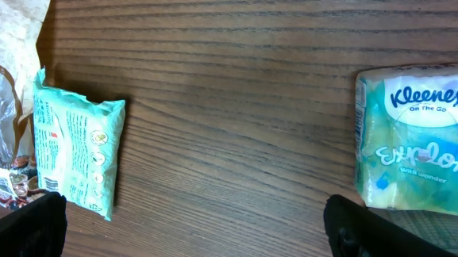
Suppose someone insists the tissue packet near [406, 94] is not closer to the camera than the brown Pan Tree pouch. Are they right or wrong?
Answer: wrong
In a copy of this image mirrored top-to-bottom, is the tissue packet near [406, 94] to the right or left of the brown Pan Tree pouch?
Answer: right
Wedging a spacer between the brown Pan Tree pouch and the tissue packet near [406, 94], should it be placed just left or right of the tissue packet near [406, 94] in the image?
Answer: left
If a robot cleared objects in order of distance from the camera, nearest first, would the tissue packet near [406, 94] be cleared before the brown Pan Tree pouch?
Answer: yes
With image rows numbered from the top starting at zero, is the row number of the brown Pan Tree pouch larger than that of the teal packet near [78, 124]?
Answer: no
